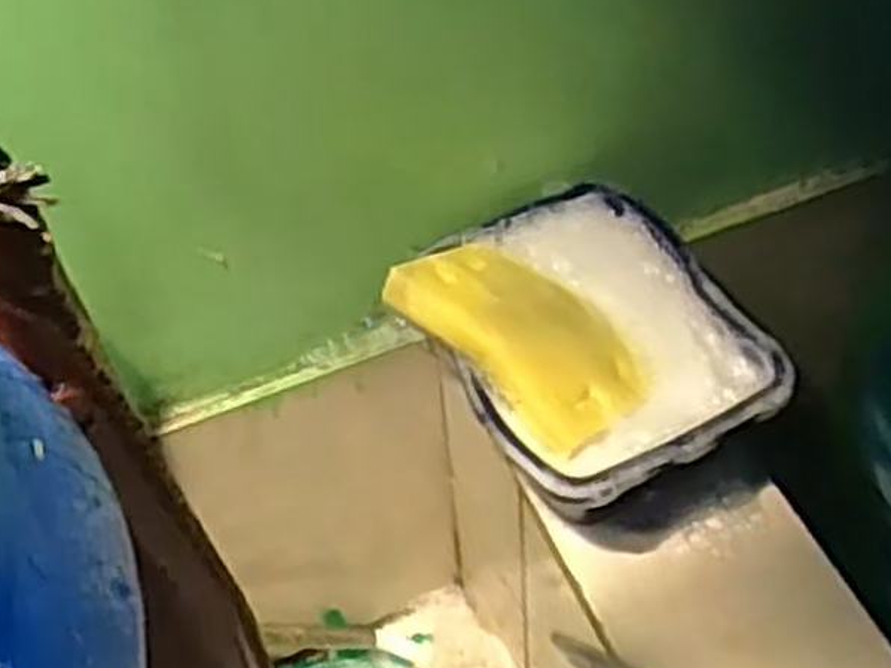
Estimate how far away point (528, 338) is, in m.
0.650
